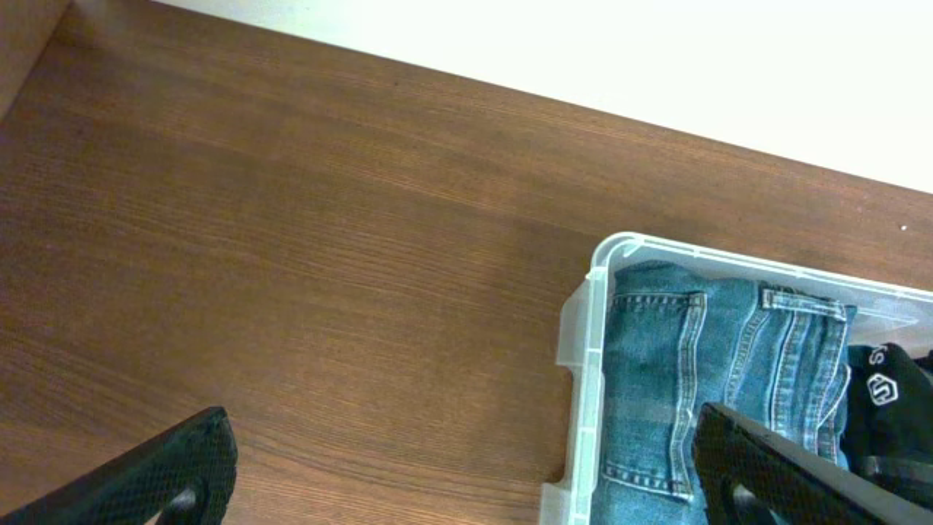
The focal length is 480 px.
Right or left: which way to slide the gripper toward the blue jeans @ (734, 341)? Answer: right
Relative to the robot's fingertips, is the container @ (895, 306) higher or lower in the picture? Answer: higher
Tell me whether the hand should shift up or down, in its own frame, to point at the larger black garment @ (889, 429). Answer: down
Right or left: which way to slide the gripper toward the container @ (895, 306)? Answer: right
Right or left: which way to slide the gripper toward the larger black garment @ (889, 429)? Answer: right
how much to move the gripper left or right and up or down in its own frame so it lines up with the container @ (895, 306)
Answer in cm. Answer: 33.1 centimeters right and 11.7 centimeters down
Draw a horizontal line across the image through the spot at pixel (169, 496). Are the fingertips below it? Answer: no
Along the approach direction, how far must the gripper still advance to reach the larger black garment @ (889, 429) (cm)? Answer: 18.9 centimeters
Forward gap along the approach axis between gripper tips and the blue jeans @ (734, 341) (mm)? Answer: 212 millimeters
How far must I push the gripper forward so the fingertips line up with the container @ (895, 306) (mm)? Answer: 241 millimeters
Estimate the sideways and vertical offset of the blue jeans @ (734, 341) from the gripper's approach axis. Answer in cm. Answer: 19.4 centimeters right and 12.9 centimeters down
